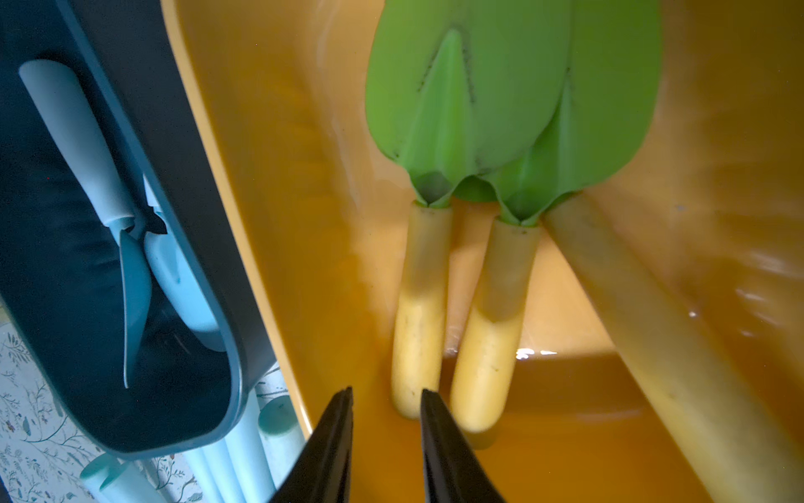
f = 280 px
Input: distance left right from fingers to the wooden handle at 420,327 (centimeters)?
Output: 1.2 centimeters to the right
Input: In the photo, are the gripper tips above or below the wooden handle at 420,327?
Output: below
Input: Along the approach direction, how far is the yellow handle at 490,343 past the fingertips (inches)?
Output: 0.9 inches
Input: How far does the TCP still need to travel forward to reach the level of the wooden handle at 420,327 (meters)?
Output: 0.030 meters
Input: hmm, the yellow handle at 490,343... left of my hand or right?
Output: right
